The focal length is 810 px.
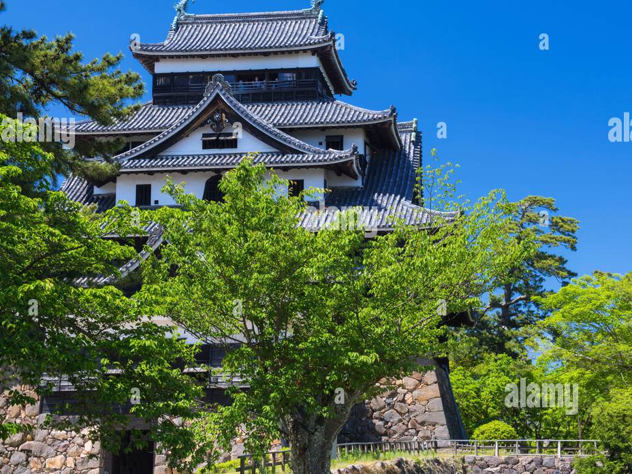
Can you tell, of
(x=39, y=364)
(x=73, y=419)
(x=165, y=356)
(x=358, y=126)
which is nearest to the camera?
(x=39, y=364)

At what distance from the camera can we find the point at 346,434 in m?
28.9

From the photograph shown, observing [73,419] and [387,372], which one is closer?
[387,372]

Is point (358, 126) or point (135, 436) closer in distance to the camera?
point (135, 436)

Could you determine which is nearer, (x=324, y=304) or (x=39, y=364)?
(x=39, y=364)

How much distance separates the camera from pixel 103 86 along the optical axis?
2084 centimetres

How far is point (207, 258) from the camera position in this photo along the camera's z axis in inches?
709

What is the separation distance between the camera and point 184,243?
18.1 m

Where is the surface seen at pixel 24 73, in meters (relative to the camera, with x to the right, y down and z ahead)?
(-7.14, -4.01, 20.03)

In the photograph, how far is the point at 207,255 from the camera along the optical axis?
17890mm

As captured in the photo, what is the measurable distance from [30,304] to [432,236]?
13036 mm

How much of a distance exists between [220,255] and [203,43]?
2560 cm

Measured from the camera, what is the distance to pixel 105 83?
21013mm

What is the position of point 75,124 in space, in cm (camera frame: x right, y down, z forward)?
(-1127, -524, 3821)

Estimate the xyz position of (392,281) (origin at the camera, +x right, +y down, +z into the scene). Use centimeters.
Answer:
(174, 101, 1819)

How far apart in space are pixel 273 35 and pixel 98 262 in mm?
27454

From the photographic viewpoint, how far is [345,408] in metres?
18.4

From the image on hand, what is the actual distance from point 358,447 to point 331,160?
37.3ft

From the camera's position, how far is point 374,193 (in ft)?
110

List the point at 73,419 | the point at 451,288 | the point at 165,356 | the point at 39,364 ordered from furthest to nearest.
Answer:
the point at 73,419, the point at 451,288, the point at 165,356, the point at 39,364

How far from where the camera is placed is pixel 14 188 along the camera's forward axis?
14.5 m

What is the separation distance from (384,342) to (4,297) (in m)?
8.18

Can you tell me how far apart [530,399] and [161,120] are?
21.2m
